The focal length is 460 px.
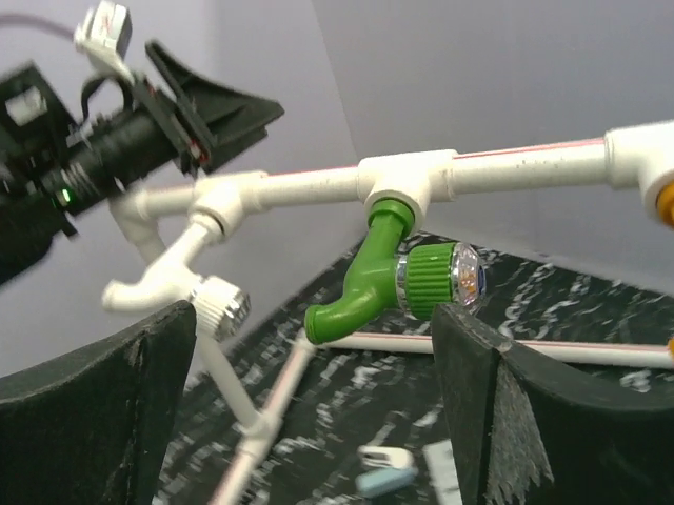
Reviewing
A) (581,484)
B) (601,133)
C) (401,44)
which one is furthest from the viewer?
(401,44)

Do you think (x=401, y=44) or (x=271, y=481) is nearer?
(x=271, y=481)

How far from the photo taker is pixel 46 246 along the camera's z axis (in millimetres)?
355

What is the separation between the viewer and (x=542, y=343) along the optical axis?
602 mm

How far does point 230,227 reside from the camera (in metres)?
0.343

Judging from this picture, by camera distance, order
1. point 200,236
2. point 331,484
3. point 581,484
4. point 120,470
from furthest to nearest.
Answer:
point 331,484
point 200,236
point 120,470
point 581,484

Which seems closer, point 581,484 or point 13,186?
point 581,484

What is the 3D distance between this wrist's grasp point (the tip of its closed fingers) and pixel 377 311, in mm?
83

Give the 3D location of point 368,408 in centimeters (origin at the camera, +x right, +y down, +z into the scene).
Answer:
(4.2, 21.5, 62.5)

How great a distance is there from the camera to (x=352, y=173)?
12.37 inches

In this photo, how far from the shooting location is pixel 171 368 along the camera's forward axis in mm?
126

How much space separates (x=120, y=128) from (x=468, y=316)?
357 millimetres

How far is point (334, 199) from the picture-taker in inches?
12.90

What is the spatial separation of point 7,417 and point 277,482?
57.8 cm

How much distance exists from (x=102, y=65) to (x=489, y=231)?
666 mm

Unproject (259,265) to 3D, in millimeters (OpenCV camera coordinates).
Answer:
(-151, 26, 889)

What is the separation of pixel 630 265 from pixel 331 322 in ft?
2.062

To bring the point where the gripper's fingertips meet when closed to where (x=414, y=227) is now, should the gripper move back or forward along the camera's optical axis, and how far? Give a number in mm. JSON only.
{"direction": "forward", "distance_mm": 128}

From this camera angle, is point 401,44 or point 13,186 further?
point 401,44

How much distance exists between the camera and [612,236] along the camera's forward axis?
0.671 meters

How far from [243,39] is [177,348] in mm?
749

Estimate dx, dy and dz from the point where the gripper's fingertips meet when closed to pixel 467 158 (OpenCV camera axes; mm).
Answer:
(88, -77, 132)

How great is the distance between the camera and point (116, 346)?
0.100m

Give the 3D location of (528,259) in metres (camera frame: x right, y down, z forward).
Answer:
(0.328, 0.012, 0.783)

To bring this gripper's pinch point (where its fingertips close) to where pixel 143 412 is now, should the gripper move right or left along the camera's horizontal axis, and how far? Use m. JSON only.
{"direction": "left", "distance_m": 0.038}

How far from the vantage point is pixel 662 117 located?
545 millimetres

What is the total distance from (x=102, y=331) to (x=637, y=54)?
831mm
